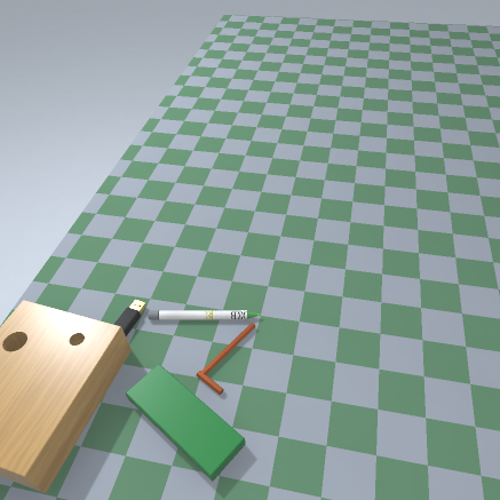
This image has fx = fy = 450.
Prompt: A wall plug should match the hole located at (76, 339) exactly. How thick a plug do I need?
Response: 12mm

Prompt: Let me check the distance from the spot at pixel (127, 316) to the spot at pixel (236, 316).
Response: 101mm

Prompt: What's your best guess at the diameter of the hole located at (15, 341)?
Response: 20mm

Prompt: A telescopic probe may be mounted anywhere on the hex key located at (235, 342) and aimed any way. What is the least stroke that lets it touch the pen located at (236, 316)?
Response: 5mm

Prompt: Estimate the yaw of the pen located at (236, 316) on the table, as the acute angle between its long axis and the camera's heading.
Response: 86 deg

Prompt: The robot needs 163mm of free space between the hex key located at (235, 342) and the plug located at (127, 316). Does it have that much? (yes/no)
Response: no

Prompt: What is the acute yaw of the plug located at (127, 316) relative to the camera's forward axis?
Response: 26 deg

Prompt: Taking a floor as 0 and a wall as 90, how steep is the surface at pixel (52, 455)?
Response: 90 deg

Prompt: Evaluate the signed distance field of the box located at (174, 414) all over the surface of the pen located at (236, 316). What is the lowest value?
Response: 53mm

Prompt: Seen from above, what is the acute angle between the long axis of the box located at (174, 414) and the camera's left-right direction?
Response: 42 deg

